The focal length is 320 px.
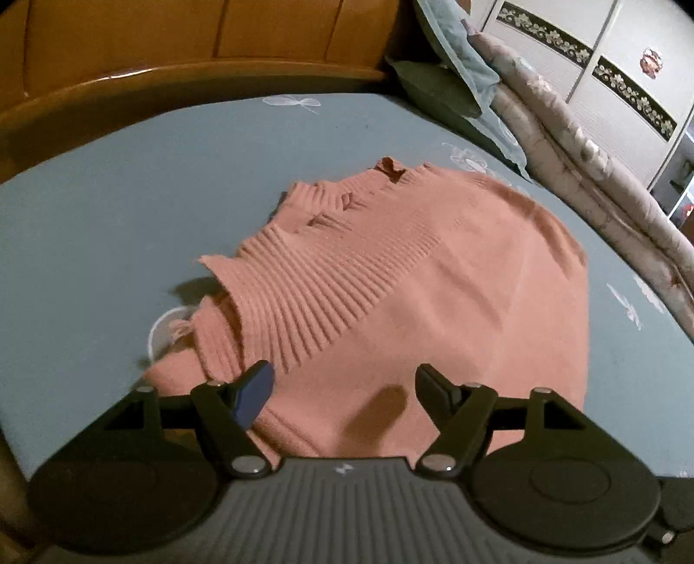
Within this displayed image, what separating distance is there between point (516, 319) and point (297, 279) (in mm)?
167

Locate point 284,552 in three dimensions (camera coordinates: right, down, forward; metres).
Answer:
(-0.009, 0.041, 0.038)

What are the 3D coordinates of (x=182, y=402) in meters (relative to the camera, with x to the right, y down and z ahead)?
(-0.049, 0.033, 0.086)

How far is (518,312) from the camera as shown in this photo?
0.231 metres

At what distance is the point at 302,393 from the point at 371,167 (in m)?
0.294

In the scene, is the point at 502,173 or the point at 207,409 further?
the point at 502,173

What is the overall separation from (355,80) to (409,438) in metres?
0.678

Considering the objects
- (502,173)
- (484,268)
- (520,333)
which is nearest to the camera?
(520,333)

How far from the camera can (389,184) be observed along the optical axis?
0.310 m

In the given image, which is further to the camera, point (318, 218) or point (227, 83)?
point (227, 83)

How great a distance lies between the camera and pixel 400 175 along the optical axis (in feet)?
1.132

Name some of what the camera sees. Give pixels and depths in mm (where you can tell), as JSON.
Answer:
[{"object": "rolled quilt", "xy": [564, 143], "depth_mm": 607}, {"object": "ribbed band", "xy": [312, 295]}, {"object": "white wardrobe", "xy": [629, 64]}, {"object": "pink knit sweater", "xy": [434, 282], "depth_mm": 212}, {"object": "wooden headboard", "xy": [173, 44], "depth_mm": 248}, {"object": "blue-grey bed sheet", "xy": [129, 195], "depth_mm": 209}]

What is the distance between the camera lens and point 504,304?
0.228m

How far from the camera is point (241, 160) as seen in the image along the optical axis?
0.936 feet

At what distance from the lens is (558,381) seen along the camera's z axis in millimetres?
202

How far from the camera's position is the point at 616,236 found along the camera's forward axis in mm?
623

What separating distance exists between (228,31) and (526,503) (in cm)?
49.1

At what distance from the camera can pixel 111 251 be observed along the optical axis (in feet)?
0.568
